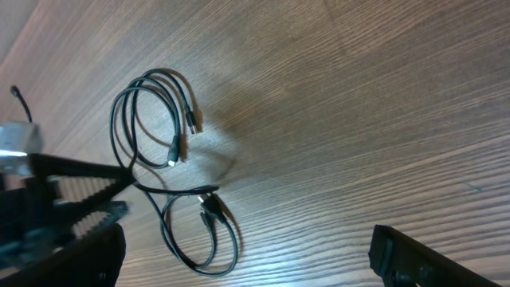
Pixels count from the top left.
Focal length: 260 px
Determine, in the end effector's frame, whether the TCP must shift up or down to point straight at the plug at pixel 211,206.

Down.

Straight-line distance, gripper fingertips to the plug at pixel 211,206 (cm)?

Approx. 27.8 centimetres.

